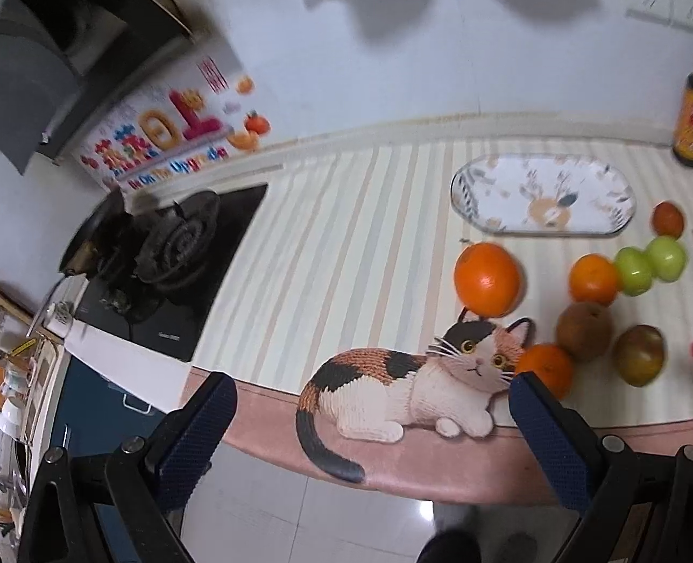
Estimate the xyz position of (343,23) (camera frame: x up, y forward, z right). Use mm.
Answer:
(400, 398, -14)

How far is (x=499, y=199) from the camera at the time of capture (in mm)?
422

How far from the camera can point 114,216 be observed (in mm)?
749

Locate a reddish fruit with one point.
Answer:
[667,219]

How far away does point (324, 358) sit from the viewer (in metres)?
0.403

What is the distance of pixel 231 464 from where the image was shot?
3.806 feet

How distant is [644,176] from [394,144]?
18.12 inches

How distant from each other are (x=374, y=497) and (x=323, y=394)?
799 mm

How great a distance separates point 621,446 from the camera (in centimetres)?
5.6

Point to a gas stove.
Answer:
[171,256]

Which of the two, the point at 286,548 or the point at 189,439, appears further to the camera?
the point at 286,548

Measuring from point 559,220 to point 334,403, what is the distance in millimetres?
372

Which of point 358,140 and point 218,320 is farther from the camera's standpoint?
point 358,140

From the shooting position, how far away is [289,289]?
48.5cm

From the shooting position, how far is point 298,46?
447 millimetres

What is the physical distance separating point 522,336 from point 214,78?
682 mm

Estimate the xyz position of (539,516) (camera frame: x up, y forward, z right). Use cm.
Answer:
(-72.7, 68.5, 57.1)

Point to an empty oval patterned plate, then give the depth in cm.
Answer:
(542, 194), 39.8 cm

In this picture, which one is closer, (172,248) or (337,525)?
(172,248)

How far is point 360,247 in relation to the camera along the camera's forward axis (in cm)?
47.9
